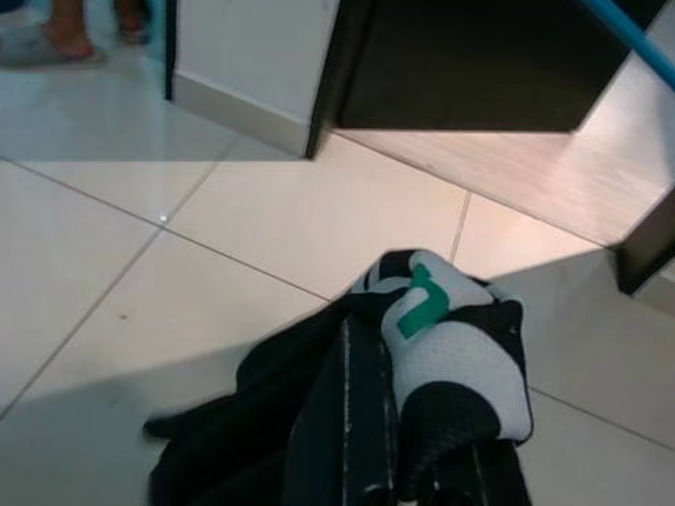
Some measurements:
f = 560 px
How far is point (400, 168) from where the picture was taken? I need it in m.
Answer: Approximately 1.387 m.
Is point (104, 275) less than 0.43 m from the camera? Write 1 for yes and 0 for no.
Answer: 0
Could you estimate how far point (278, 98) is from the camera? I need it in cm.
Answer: Roughly 126.5 cm from the viewpoint.
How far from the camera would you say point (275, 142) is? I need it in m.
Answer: About 1.328 m from the camera.
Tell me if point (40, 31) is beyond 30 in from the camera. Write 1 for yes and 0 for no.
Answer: 1
